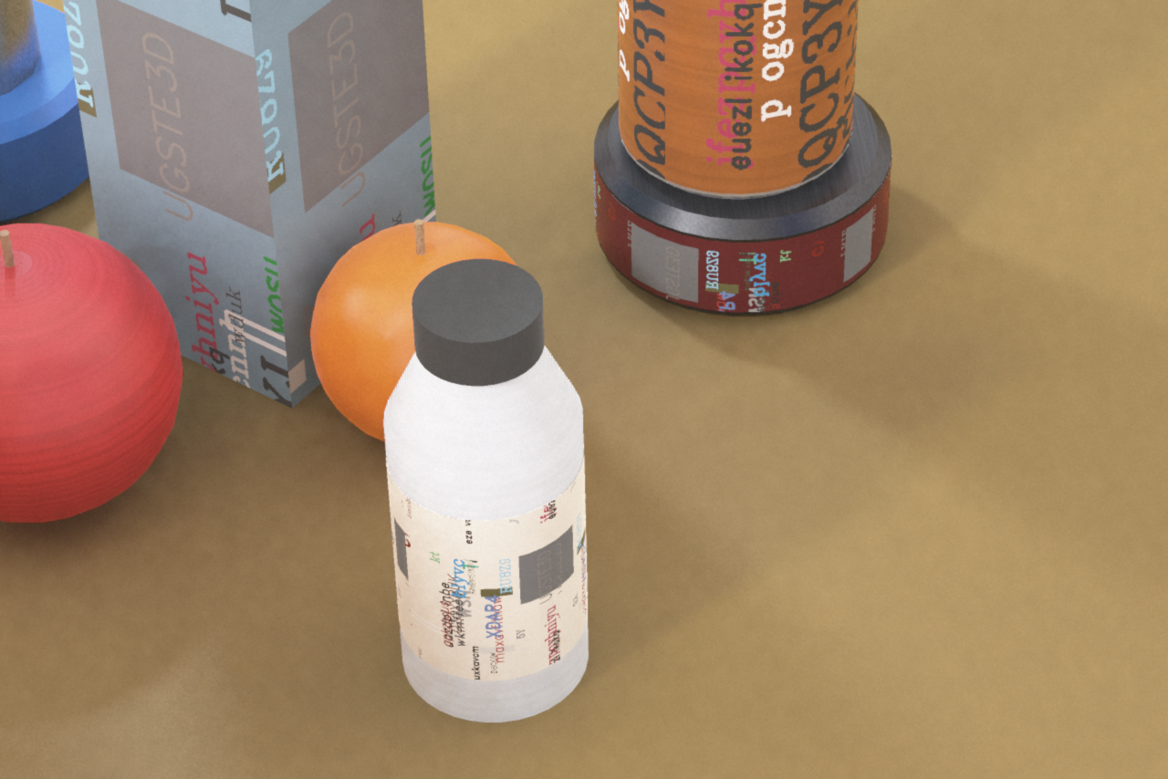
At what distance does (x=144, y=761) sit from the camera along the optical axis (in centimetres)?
77.1

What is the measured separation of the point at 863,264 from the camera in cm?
89.7

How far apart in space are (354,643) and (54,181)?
204 millimetres

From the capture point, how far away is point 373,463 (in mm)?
850

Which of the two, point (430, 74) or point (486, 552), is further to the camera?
point (430, 74)

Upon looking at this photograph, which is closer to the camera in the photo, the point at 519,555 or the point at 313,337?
the point at 519,555

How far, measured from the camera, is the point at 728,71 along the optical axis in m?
0.843

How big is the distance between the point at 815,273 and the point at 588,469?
0.091 meters

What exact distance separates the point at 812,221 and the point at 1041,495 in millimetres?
101

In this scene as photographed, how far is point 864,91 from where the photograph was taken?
3.191 ft

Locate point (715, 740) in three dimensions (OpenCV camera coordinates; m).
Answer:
(0.032, 0.086, 0.773)

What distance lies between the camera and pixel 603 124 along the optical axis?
0.908 metres

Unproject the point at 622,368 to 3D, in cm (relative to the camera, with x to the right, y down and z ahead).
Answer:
(1.1, -0.6, 87.7)

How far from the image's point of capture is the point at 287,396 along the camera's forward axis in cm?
86.4

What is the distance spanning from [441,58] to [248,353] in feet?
0.538

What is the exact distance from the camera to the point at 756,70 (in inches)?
33.19

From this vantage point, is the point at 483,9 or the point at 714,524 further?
the point at 483,9
